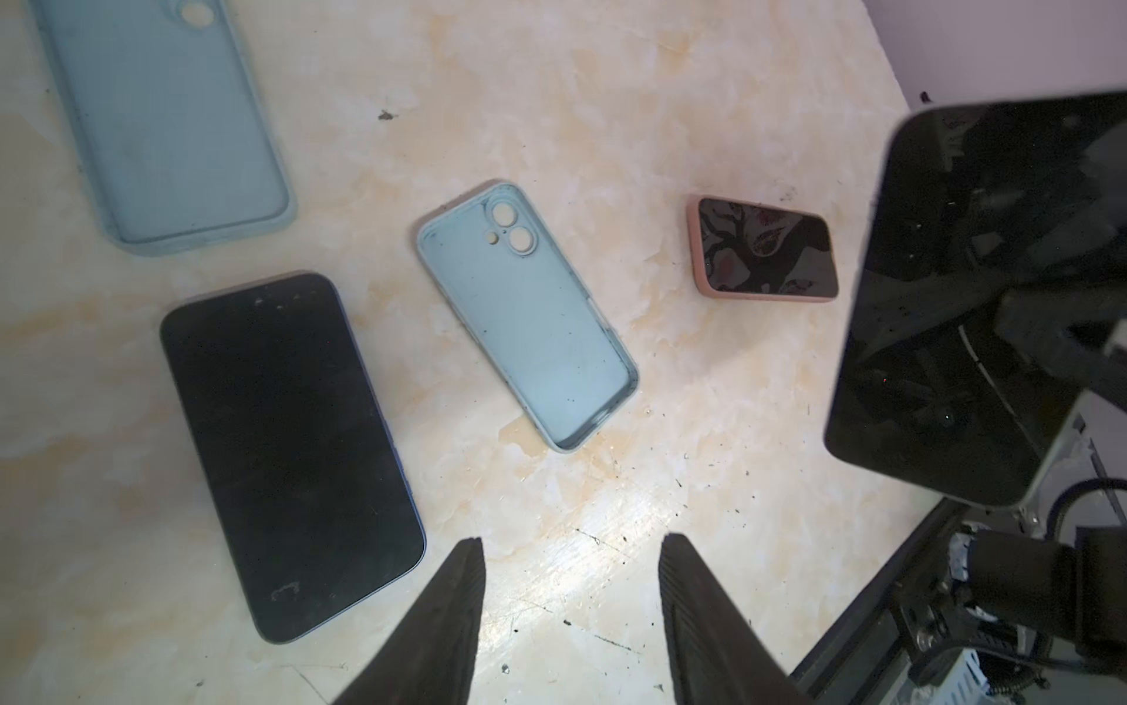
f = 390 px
<question>Am I right that the phone case at (518, 297) is wider than 20 centimetres?
a) No
b) Yes</question>
<answer>a) No</answer>
<question>How long is the phone case at (518, 297)?
a) 55.9 centimetres
b) 8.0 centimetres
c) 15.3 centimetres
d) 29.3 centimetres</question>
<answer>c) 15.3 centimetres</answer>
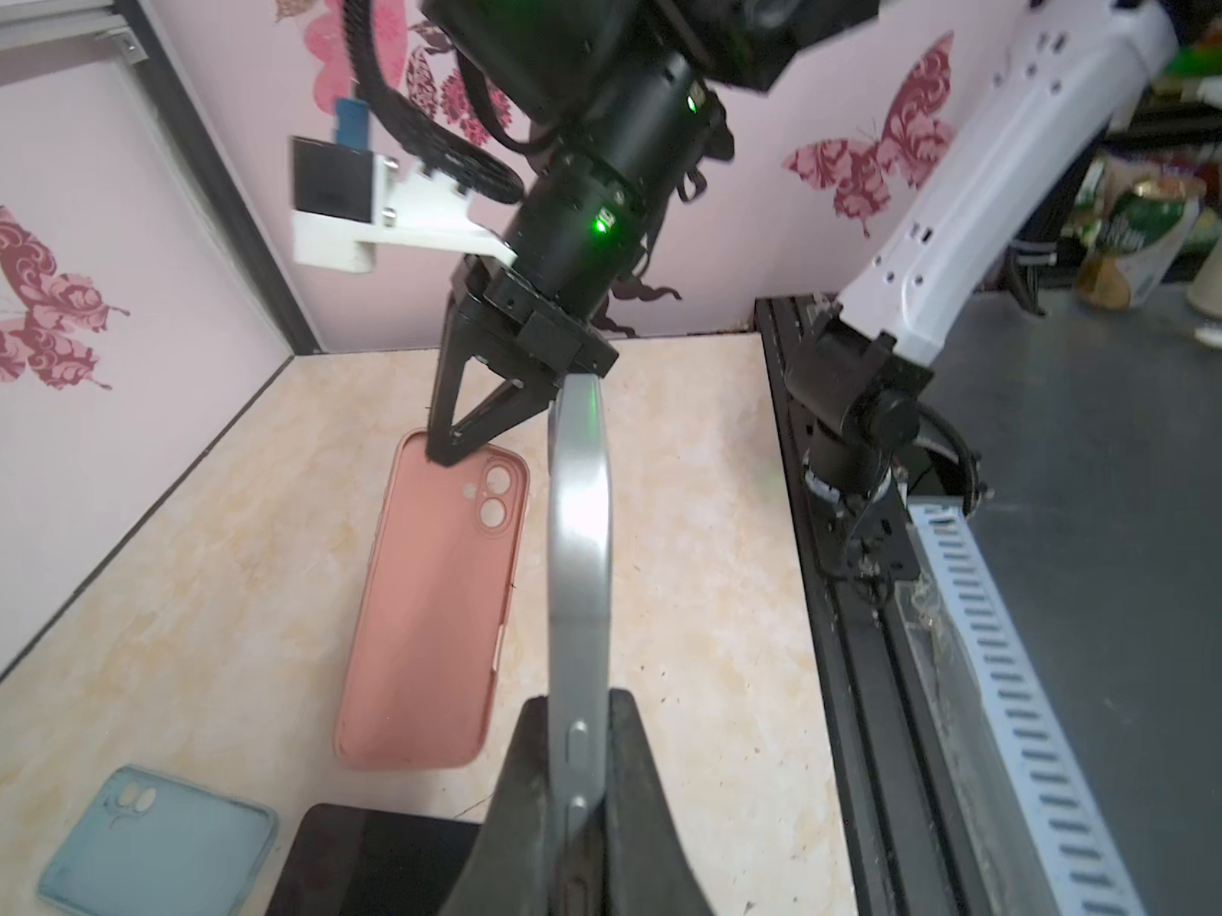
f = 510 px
<question>Am I right that the pink phone case is wider than 4 centimetres?
a) No
b) Yes</question>
<answer>b) Yes</answer>
